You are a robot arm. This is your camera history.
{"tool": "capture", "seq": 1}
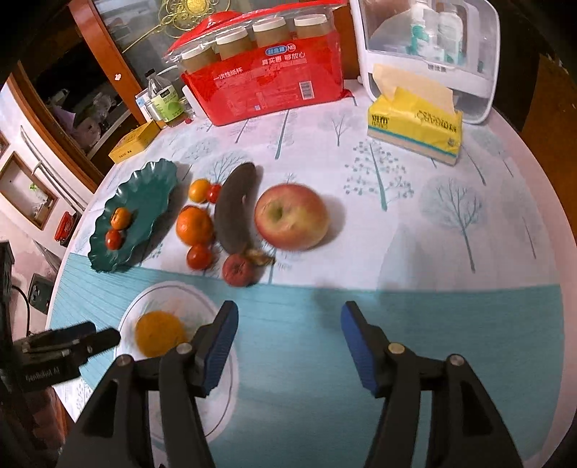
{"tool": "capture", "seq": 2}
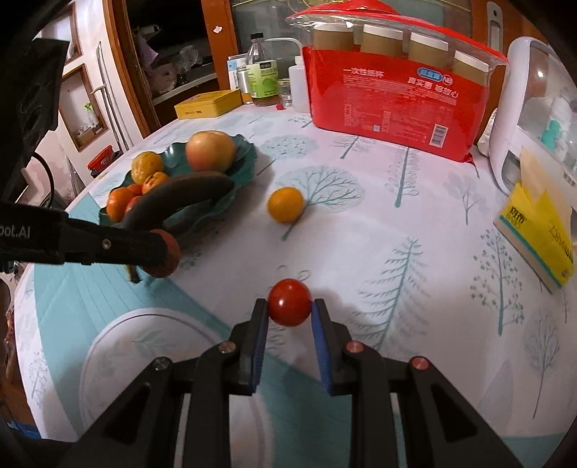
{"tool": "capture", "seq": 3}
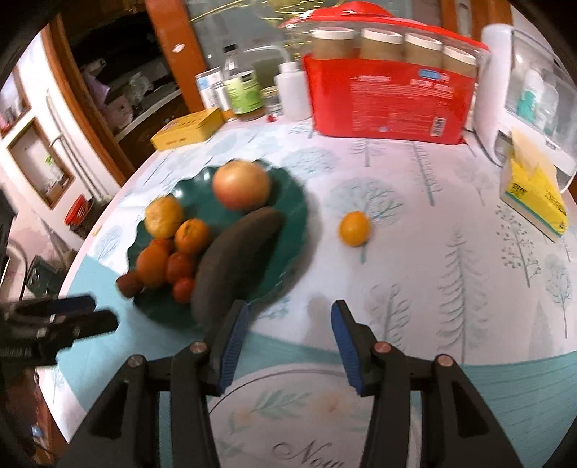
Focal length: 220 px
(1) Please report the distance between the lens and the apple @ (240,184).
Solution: 22.3 cm
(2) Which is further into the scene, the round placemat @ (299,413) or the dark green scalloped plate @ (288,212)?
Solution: the dark green scalloped plate
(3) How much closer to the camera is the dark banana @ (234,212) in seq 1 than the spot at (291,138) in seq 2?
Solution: 9.1 cm
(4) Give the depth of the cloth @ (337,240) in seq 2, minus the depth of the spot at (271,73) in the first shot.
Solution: -9.9 cm
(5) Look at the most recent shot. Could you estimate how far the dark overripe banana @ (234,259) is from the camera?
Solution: 17.9 cm
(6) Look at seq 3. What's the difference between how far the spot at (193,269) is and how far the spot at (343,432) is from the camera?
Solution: 9.9 cm
